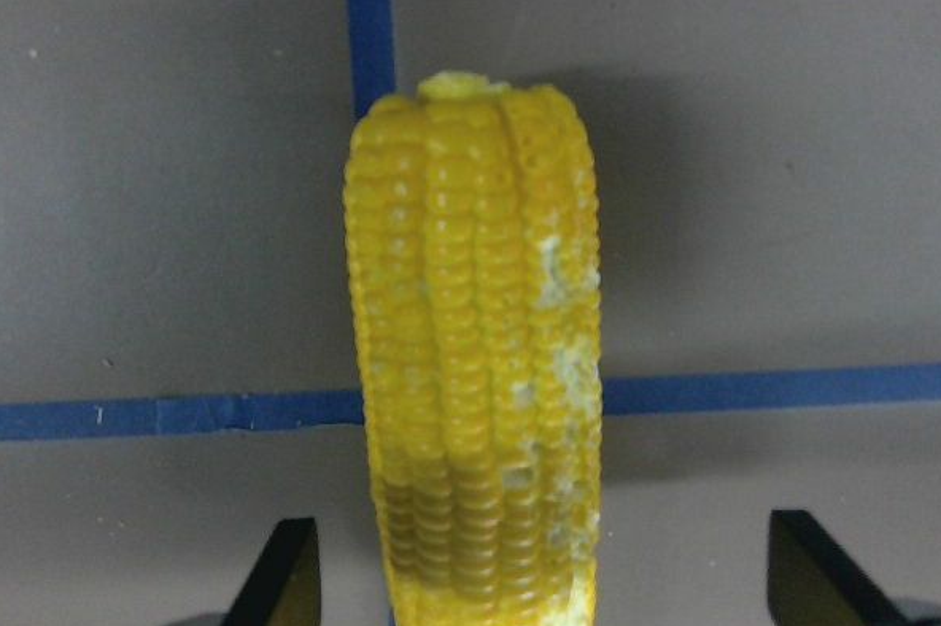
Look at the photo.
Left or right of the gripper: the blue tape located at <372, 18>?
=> left
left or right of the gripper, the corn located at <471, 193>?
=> left
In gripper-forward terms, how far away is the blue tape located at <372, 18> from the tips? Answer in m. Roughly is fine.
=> approx. 0.02 metres
